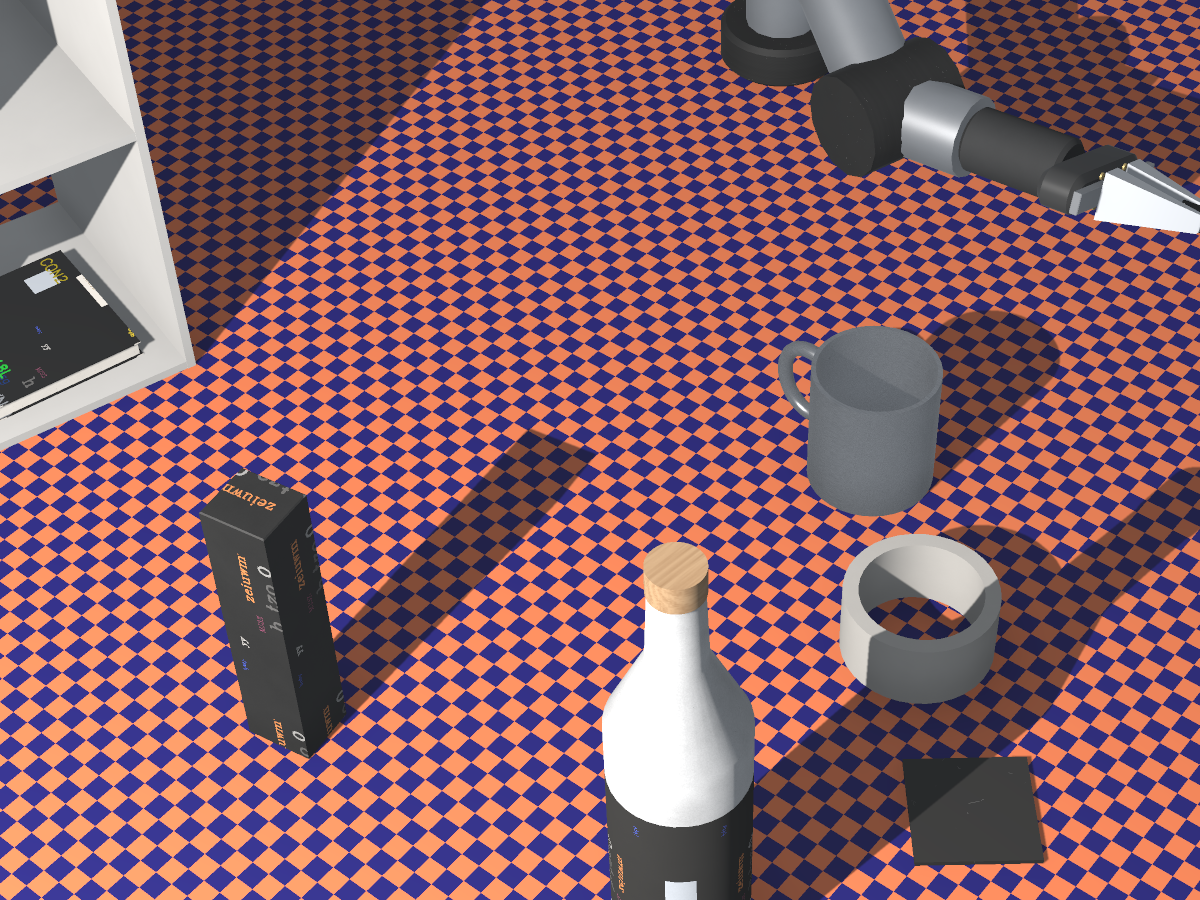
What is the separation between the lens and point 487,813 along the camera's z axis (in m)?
1.303

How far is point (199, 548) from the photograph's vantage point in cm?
146.0

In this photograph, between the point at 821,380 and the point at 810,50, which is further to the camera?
the point at 810,50

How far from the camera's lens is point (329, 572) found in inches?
56.74

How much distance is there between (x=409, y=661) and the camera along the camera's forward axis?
4.547ft

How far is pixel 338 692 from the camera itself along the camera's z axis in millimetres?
1338

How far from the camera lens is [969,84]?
1.791 m

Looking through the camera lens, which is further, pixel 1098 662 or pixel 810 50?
pixel 810 50

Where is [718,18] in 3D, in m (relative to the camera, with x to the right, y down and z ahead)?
(0.099, -0.360, 1.868)

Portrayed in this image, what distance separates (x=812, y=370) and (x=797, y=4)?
0.454 metres

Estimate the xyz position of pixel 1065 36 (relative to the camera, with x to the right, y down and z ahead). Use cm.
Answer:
(38.1, -33.8, 183.3)

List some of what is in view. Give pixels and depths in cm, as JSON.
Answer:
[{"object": "bottle", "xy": [678, 751], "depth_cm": 107.7}, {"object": "mug", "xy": [863, 442], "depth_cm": 141.3}]

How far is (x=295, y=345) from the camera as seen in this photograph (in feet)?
5.241

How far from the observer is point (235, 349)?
159.7 centimetres

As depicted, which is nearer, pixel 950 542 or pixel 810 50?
pixel 950 542

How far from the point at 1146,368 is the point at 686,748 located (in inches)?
24.16

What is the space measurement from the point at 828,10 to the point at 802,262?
18.4 centimetres

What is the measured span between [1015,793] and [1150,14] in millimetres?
816
